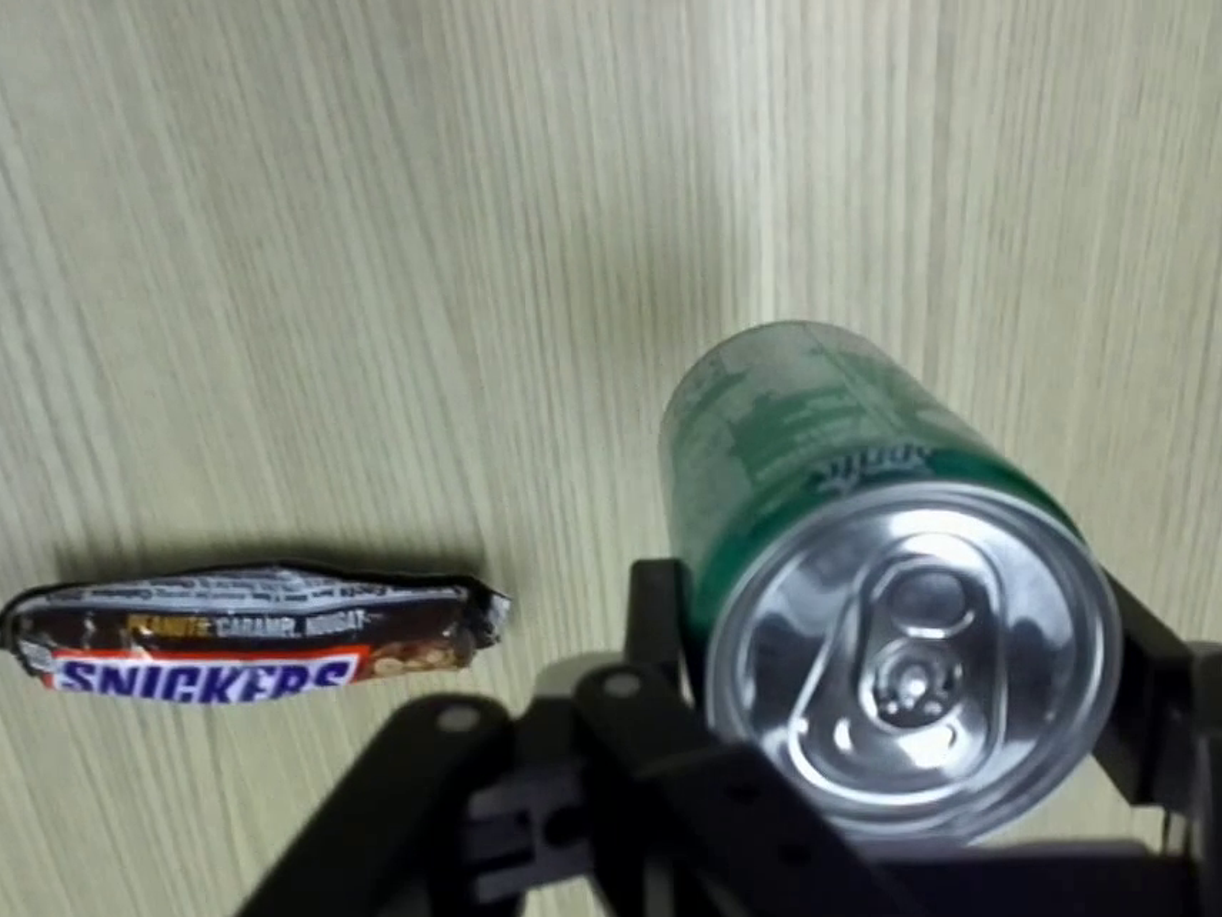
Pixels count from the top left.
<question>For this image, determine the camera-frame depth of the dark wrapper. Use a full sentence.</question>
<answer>The range from the camera to the dark wrapper is 278 millimeters.</answer>
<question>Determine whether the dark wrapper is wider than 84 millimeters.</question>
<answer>no</answer>
